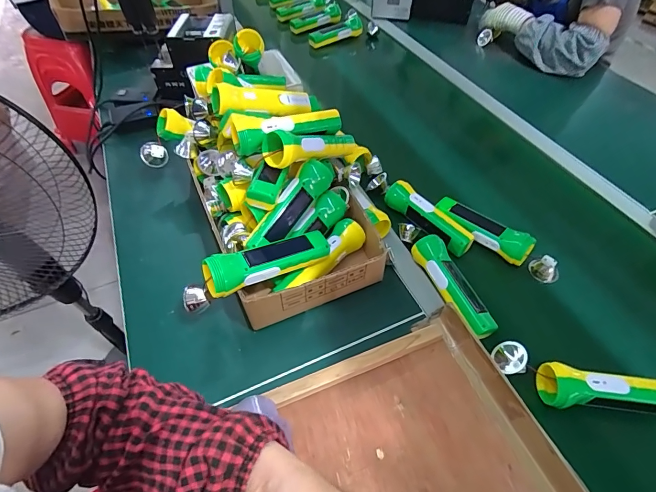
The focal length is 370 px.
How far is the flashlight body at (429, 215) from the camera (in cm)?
63.8
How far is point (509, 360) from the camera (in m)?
0.481
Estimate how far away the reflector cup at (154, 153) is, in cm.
67.8
